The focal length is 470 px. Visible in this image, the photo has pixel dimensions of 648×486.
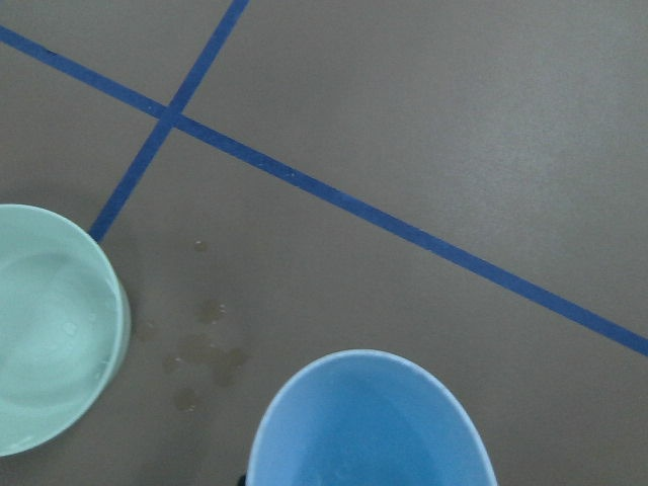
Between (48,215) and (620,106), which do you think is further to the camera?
(620,106)

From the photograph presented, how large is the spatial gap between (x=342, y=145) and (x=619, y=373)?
231mm

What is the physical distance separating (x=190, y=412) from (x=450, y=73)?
25.9 cm

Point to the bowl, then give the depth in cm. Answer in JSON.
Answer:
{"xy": [51, 334], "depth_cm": 24.9}

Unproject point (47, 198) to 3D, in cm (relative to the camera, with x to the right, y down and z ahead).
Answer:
(-15.3, -2.3, 25.8)

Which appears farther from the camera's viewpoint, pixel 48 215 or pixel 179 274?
pixel 179 274

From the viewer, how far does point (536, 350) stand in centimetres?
28.9

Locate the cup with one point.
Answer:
(370, 426)

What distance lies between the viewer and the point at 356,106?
0.283m

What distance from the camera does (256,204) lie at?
26.9 cm

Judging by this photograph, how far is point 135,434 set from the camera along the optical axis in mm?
252

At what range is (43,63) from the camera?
26.5 centimetres

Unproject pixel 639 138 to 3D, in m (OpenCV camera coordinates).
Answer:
(0.226, -0.074, 0.333)

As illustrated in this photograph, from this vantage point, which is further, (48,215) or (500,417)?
(500,417)

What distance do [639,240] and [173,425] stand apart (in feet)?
1.060

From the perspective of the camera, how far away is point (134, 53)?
27.3cm

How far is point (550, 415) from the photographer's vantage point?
28.6 cm

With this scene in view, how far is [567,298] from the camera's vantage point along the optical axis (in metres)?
0.302

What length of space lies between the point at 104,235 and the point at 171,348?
0.239 feet
